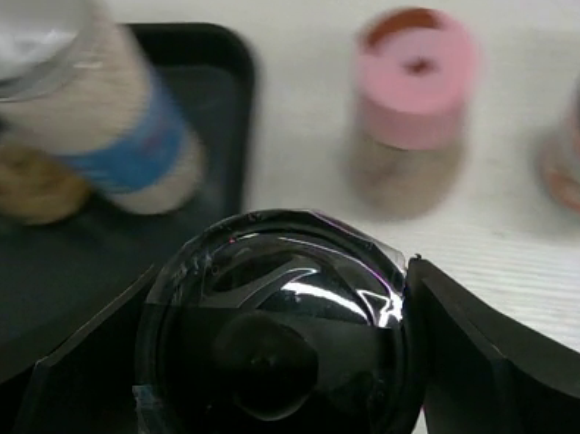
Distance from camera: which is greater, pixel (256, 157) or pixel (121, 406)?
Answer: pixel (256, 157)
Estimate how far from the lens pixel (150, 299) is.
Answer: 12.6cm
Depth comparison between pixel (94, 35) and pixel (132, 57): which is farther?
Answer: pixel (132, 57)
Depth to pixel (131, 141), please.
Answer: 25.0cm
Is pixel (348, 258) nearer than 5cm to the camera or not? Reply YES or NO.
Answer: NO
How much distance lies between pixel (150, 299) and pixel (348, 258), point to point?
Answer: 4.4cm
